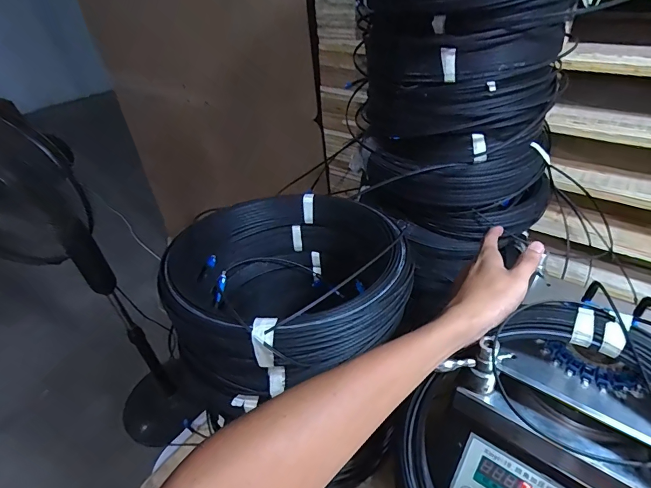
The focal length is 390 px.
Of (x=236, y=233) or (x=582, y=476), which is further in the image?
(x=236, y=233)

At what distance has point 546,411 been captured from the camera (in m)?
0.39

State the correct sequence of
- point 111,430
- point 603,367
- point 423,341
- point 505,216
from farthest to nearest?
point 111,430 > point 505,216 > point 603,367 > point 423,341

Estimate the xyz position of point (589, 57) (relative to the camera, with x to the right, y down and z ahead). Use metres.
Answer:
(0.471, -0.331, 0.669)

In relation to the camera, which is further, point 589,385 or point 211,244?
point 211,244

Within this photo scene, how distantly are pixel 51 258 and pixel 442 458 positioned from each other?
1.09 m

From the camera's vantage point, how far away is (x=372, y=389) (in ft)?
0.99

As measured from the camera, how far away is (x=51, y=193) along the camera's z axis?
89.5 centimetres

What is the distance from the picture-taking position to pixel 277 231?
2.116 ft

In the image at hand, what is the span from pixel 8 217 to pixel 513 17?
3.383ft

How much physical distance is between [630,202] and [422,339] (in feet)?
2.19

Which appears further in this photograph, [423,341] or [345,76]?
[345,76]

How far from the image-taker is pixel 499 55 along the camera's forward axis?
51.7cm

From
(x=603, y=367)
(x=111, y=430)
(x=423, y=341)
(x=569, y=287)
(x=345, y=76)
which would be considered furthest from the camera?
(x=111, y=430)

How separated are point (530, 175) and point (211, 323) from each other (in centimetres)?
53.2

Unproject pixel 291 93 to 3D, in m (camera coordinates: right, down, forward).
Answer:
(-0.101, -0.465, 1.204)

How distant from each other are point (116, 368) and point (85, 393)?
0.655ft

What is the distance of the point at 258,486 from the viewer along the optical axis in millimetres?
249

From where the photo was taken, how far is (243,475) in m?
0.25

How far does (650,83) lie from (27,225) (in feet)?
4.84

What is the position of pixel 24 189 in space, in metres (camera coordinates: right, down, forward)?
(-0.614, -0.111, 0.826)

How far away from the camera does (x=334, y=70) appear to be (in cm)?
107.6

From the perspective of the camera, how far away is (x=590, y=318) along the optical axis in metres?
0.36
